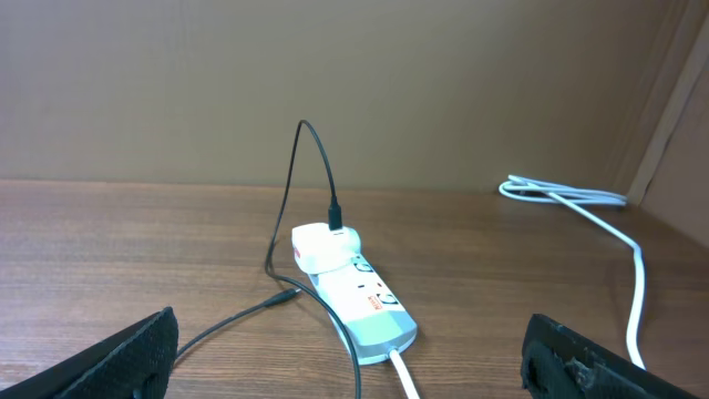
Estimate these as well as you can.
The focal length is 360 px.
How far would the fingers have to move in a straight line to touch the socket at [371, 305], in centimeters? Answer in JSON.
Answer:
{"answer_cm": 25.1}
